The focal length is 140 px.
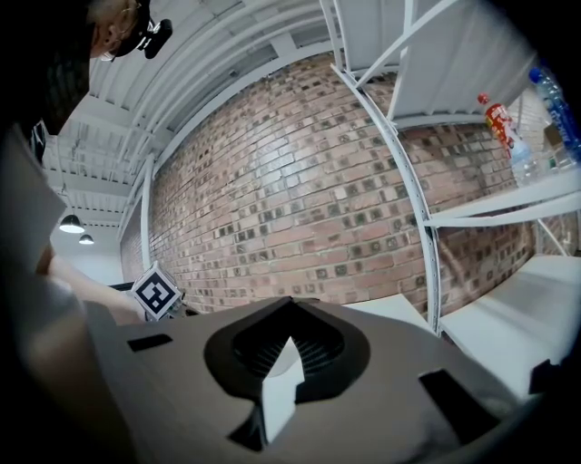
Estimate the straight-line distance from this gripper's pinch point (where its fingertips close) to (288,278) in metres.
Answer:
0.522

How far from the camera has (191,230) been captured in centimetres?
89.9

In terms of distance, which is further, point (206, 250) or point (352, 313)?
point (206, 250)

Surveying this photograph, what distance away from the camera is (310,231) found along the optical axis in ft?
1.880

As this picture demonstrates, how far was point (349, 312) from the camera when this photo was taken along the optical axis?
7.6 cm

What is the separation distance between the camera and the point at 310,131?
0.589 meters

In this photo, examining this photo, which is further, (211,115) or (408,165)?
(211,115)

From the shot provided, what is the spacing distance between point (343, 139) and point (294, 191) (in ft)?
1.091

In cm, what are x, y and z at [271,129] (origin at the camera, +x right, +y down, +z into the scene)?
(-11.0, -57.2, 67.1)

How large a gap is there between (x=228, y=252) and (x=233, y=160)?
0.559 m

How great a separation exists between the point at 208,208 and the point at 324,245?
76.6 centimetres

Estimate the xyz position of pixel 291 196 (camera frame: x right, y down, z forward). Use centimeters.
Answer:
(0.2, -15.3, 61.0)

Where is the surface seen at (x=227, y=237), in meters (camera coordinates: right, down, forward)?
(-0.367, 0.047, 0.745)

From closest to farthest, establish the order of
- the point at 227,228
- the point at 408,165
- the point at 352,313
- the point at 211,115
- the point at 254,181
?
the point at 352,313
the point at 408,165
the point at 254,181
the point at 227,228
the point at 211,115

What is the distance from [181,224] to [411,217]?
1.488 metres

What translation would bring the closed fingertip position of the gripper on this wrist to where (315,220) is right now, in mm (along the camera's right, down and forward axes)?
(108, -91, 460)

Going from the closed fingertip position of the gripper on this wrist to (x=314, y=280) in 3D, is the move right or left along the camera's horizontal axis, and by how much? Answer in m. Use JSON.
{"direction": "right", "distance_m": 0.106}

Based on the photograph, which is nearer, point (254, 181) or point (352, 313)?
point (352, 313)

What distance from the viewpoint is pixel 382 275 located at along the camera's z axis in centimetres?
46.1

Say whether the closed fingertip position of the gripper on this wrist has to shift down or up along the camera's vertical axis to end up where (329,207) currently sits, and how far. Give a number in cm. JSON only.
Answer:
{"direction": "up", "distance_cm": 14.7}

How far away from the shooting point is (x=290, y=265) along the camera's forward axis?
1.969 ft

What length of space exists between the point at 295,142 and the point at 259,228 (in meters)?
0.468

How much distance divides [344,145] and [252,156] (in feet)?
1.603

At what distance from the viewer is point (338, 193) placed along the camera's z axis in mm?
535

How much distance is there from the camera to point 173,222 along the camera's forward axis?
1.028m

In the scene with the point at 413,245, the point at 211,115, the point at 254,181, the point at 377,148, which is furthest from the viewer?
the point at 211,115

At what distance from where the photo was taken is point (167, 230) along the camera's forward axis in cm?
108.6
